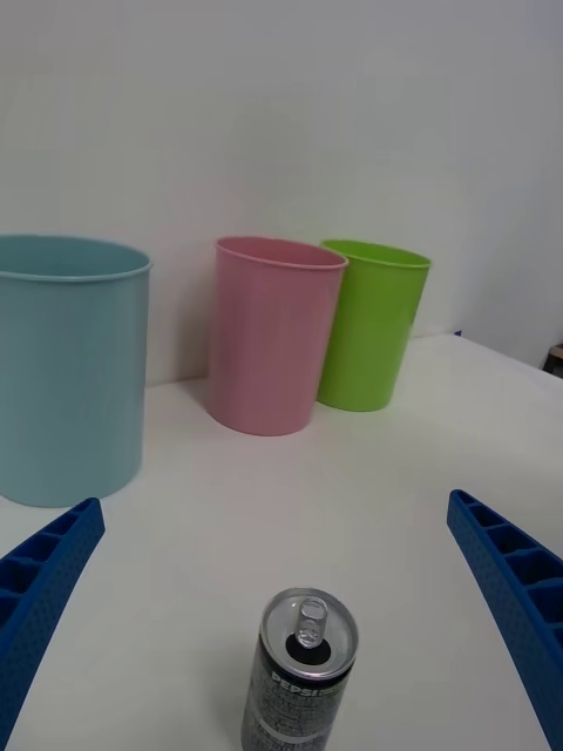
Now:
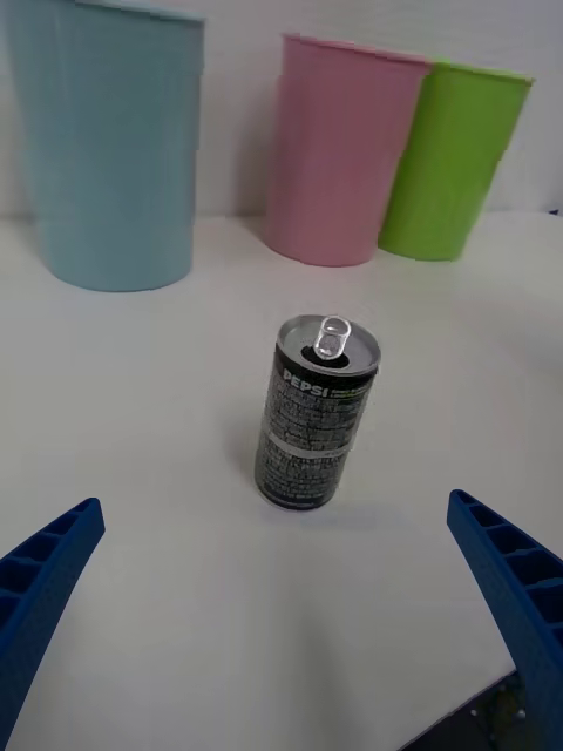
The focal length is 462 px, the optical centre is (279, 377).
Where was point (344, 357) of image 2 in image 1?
[325, 643]
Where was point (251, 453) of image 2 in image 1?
[235, 713]
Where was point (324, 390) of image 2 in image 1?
[313, 691]
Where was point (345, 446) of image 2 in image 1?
[332, 721]
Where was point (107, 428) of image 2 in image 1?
[80, 714]
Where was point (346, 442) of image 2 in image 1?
[333, 718]
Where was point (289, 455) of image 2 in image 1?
[281, 742]
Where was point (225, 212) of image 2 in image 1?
[167, 380]
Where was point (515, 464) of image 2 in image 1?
[481, 664]
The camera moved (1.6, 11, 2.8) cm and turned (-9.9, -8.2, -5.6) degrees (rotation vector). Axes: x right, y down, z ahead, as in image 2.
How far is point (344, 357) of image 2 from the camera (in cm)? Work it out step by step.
In image 1: (325, 643)
Lens distortion: small
Corrected for the turn = (325, 643) rotated by (9.9, 8.2, 5.6) degrees = (366, 556)
Shift in y = 556 - 357 = 199 px
Pixels from centre = 556 - 377 = 179 px
Depth = (focal length * move down - pixels from centre * move ahead) / shift = (462 * 11 - 179 * 2.8) / 199 = (5082 - 501.2) / 199 = 4580.8 / 199 = 23.0 cm
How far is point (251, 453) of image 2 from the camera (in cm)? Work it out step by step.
In image 1: (235, 713)
Lens distortion: small
Corrected for the turn = (235, 713) rotated by (9.9, 8.2, 5.6) degrees = (277, 600)
Shift in y = 600 - 453 = 147 px
Pixels from centre = 600 - 377 = 223 px
Depth = (focal length * move down - pixels from centre * move ahead) / shift = (462 * 11 - 223 * 2.8) / 147 = (5082 - 624.4) / 147 = 4457.6 / 147 = 30.3 cm
